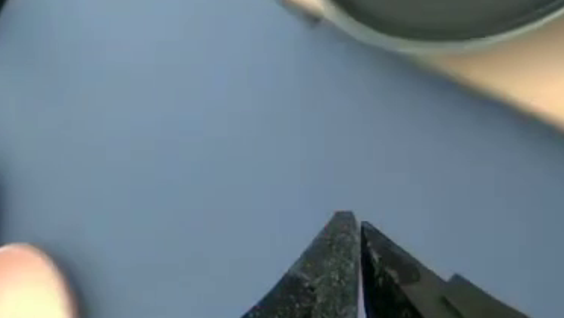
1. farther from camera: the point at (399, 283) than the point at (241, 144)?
no
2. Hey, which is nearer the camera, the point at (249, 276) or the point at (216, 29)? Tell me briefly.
The point at (249, 276).
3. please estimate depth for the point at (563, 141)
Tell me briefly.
Depth: 264mm.
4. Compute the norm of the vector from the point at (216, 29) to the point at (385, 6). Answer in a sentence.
That's roughly 197mm.
